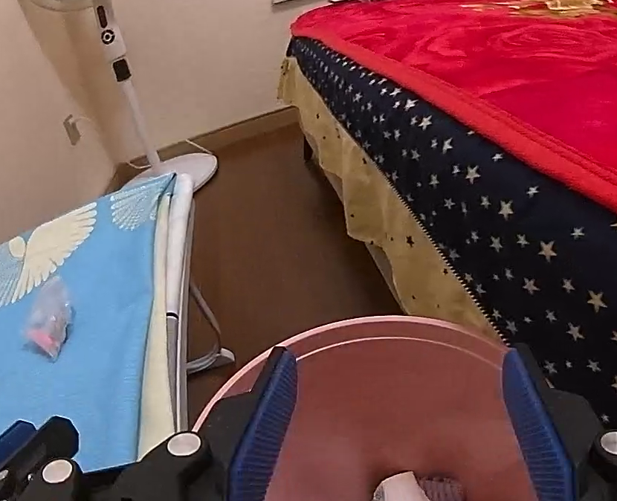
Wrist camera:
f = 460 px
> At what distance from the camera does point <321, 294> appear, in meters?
Roughly 0.944 meters.
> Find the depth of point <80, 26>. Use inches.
It's roughly 53.1 inches from the lens.
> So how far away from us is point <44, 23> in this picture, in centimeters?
Around 116.3 centimeters.
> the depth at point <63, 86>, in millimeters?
1289 millimeters, roughly.
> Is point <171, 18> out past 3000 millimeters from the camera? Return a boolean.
False
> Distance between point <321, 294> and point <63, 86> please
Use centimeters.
roughly 111.2 centimeters
